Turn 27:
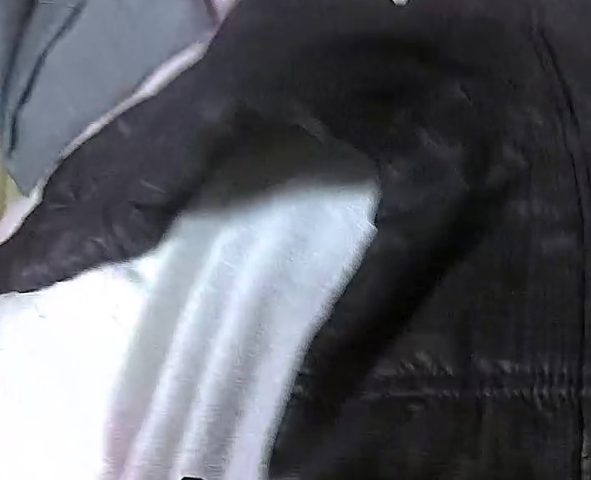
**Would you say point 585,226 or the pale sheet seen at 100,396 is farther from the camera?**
I think the pale sheet seen at 100,396.

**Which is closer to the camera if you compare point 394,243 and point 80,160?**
I'd say point 394,243.

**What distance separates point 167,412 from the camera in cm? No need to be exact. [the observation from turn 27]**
The depth is 18 cm.

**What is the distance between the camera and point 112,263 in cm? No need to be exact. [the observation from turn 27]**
It's about 26 cm away.

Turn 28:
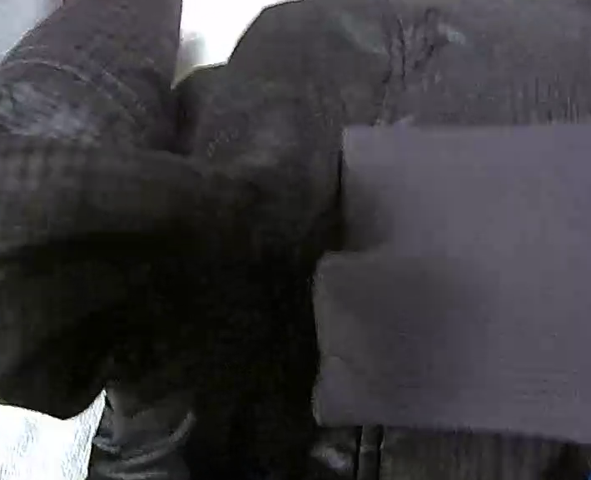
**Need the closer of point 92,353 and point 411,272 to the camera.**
Should be point 92,353.

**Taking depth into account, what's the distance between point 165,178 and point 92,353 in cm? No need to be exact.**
That's roughly 4 cm.

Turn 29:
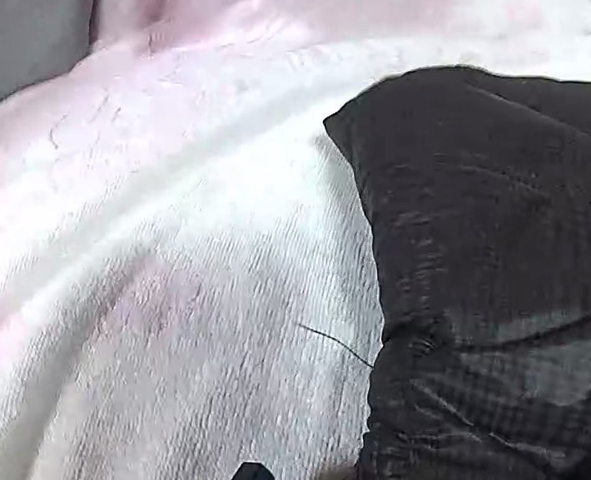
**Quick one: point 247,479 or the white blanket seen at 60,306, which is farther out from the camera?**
It's the white blanket seen at 60,306.

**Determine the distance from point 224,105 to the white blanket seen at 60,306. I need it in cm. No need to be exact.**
Estimated: 14 cm.

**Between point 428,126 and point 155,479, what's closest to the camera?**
Point 155,479 is the nearer one.

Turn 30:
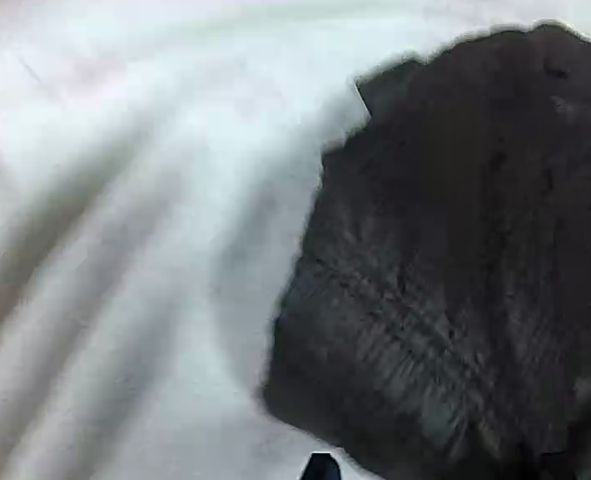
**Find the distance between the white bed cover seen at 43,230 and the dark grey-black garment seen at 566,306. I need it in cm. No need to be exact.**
The distance is about 16 cm.

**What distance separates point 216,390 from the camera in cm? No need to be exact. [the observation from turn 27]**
Maybe 17 cm.

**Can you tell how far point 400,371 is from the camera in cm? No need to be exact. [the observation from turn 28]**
It's 12 cm away.

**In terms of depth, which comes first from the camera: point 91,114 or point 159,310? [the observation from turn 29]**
It's point 159,310.

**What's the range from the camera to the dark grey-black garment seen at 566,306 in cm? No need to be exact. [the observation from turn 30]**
Close to 12 cm.

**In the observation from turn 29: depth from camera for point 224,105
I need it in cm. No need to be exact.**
Approximately 27 cm.

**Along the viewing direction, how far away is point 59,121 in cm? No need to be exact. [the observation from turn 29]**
Roughly 29 cm from the viewpoint.

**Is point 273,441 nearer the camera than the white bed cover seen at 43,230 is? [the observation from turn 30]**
yes

